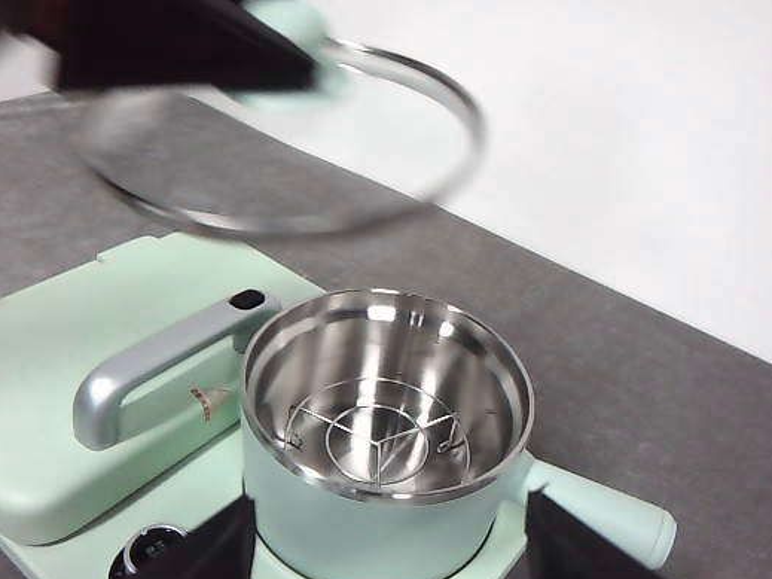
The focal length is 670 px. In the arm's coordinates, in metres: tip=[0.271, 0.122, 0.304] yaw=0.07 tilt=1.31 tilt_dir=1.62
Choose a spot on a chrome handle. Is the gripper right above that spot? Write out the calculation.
Chrome handle: at (167, 349)
Where the gripper would land: below the picture
Offset right in the picture ≈ -0.111 m
Offset up in the picture ≈ 0.217 m
Picture right, in the arm's axes = (cos(yaw), sin(yaw)) = (cos(0.07), sin(0.07)) = (0.998, 0.070)
Picture up, in the arm's axes = (-sin(yaw), cos(yaw)) = (-0.070, 0.998)
Move = offset right × picture right + offset up × picture up = -0.111 × (0.998, 0.070) + 0.217 × (-0.070, 0.998) = (-0.126, 0.209) m
New position = tip + move = (0.271, 0.122) + (-0.126, 0.209) = (0.145, 0.331) m
Distance to move = √((-0.126)² + 0.209²) = 0.244 m
Lined up (within 0.02 m)? 0.244 ≥ 0.02, so no
